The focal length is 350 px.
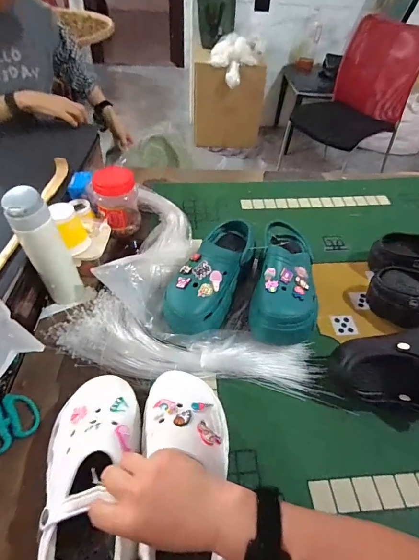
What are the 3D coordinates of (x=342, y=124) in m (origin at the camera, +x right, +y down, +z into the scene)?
(0.833, -0.974, 2.191)

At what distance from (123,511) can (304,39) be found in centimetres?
275.8

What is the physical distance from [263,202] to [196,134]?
1.644 m

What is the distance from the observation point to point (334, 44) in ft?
7.601

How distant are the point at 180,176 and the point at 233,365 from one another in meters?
0.693

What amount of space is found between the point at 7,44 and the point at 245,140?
1645 millimetres

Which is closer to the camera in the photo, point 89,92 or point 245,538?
point 245,538

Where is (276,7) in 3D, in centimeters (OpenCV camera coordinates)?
(41.9, -170.6, 218.7)

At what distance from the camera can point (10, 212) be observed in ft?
1.711

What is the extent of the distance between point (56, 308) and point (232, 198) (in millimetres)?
513

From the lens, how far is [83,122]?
3.084ft

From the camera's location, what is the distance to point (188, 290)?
600 millimetres

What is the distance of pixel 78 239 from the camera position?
66.9cm

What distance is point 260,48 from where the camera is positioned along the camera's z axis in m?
2.313

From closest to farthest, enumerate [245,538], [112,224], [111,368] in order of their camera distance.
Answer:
1. [245,538]
2. [111,368]
3. [112,224]

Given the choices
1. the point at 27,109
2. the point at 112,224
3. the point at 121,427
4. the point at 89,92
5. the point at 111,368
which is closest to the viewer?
the point at 121,427

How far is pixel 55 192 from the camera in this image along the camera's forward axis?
0.755 m

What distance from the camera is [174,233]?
793mm

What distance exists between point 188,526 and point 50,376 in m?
0.374

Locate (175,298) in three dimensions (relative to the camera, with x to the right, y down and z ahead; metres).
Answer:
(-0.059, 0.032, 0.605)

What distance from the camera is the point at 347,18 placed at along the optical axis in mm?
2198

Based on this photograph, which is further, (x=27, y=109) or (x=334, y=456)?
(x=27, y=109)

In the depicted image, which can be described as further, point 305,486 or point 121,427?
point 305,486
